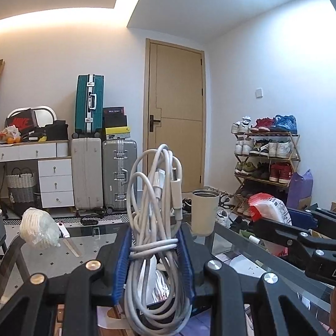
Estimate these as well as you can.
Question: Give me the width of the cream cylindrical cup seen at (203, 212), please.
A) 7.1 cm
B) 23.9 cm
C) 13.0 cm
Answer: A

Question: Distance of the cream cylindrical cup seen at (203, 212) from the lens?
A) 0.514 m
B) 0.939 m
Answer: A

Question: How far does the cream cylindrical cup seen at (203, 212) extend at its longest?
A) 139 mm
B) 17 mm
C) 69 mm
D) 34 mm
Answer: A

